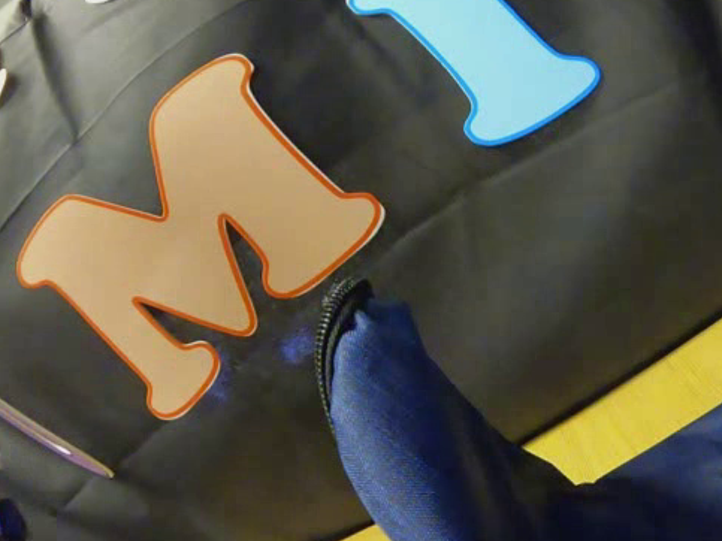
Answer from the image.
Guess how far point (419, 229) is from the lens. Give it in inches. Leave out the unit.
17.2
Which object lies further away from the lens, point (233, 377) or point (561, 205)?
point (233, 377)
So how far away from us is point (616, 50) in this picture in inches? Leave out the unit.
14.4
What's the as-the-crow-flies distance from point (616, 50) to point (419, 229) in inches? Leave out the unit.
10.9
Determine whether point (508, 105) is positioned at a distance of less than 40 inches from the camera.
yep
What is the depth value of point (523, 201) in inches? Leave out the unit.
16.2
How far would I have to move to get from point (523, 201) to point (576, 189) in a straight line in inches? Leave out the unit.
2.0
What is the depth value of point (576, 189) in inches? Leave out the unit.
15.7
